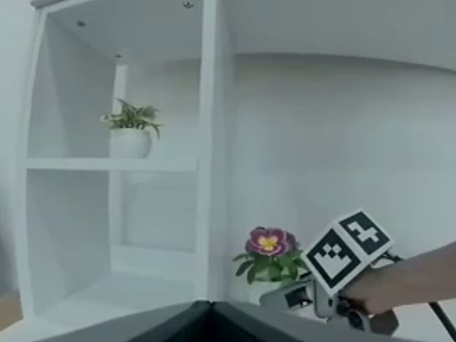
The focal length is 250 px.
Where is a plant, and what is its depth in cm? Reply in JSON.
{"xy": [271, 255], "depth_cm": 40.2}
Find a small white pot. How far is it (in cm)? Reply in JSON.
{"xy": [125, 142], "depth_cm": 34.2}
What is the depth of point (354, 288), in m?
0.264
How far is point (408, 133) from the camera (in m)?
0.473
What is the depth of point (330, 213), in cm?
52.0
